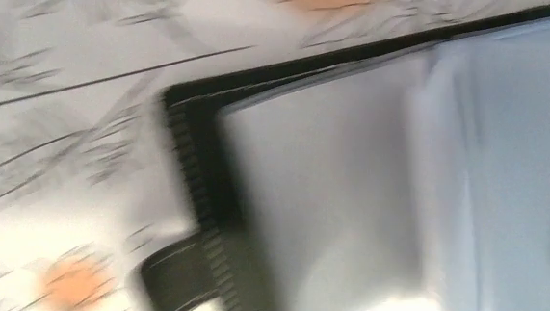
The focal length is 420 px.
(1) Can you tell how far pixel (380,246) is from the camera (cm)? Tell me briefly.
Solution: In this image, the depth of pixel (380,246) is roughly 13.0 cm.
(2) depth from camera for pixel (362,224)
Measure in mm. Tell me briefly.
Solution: Looking through the camera, pixel (362,224) is about 127 mm away.
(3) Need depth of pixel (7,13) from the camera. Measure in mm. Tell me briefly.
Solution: From the viewpoint of this photo, pixel (7,13) is 100 mm away.
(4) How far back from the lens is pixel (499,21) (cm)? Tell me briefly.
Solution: Pixel (499,21) lies at roughly 11.6 cm from the camera.
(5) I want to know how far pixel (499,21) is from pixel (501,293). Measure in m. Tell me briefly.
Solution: The estimated distance from pixel (501,293) to pixel (499,21) is 0.088 m.
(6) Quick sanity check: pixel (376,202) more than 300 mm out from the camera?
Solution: Nope.
